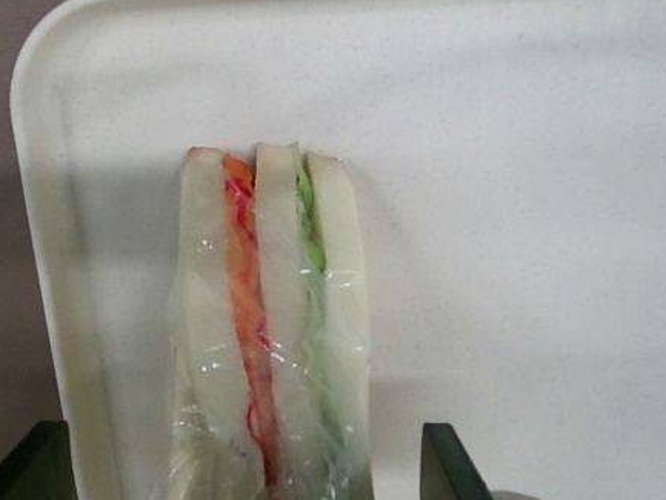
Q1. Tell which is farther away: the spot at pixel <314, 440> or the spot at pixel <148, 323>.
A1. The spot at pixel <148, 323>.

Q2. What's the camera depth reading for the tray at <599, 171>?
A2. Approximately 7.3 inches.

Q3. What's the depth of the spot at pixel <549, 143> in this frame?
A3. Approximately 7.2 inches.

